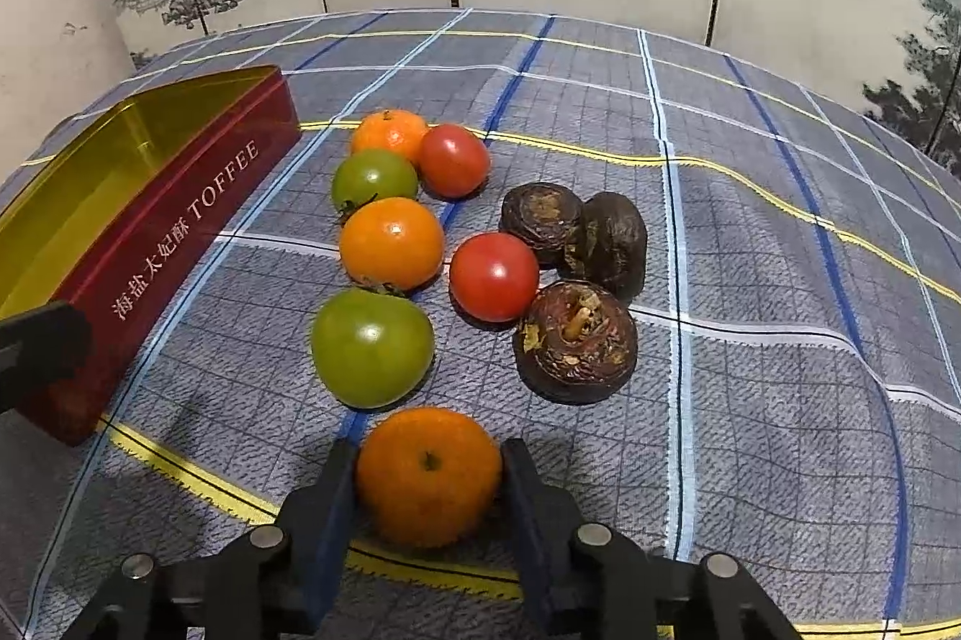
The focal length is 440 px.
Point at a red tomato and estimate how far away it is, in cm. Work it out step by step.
Location: (493, 273)
Endpoints: (449, 277), (538, 277)
Size in pixels = 538 − 449 = 89 px
Real size ≈ 3.0 cm
Distance from the camera = focal length × real size / size in pixels = 440 × 3.0 / 89 = 14.8 cm
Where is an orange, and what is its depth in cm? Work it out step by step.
Location: (429, 467)
Endpoints: (356, 468), (498, 486)
Size in pixels = √((498 − 356)² + (486 − 468)²) = 143 px
Real size ≈ 3.5 cm
Distance from the camera = focal length × real size / size in pixels = 440 × 3.5 / 143 = 10.8 cm
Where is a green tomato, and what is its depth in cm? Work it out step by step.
Location: (373, 344)
Endpoints: (311, 348), (433, 348)
Size in pixels = 433 − 311 = 122 px
Real size ≈ 3.6 cm
Distance from the camera = focal length × real size / size in pixels = 440 × 3.6 / 122 = 13.0 cm
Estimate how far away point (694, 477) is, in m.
0.115
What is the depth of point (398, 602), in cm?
9.9
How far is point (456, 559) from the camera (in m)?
0.107
